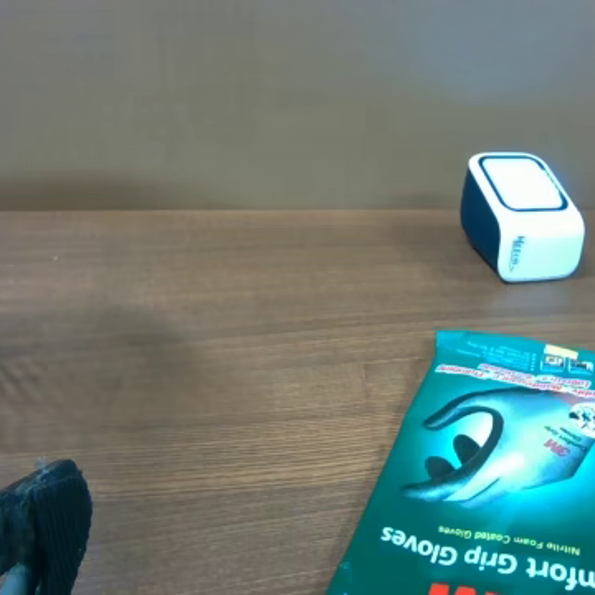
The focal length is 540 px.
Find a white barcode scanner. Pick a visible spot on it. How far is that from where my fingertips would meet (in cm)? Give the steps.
Where the fingertips would meet: pixel (362, 489), depth ~ 9.5 cm
White barcode scanner: pixel (521, 217), depth ~ 47.9 cm
Forward = object depth - fingertip depth = 47.9 - 9.5 = 38.4 cm
Right of the fingertips ~ 13.7 cm
Down from the fingertips ~ -10.7 cm
Total distance = sqrt(forward**2 + right**2 + down**2) = sqrt(38.4**2 + 13.7**2 + (-10.7)**2) = 42.2 cm
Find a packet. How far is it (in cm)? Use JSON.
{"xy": [499, 518], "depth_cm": 25.6}
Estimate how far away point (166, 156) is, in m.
0.554
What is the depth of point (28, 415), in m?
0.318
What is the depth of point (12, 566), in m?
0.074
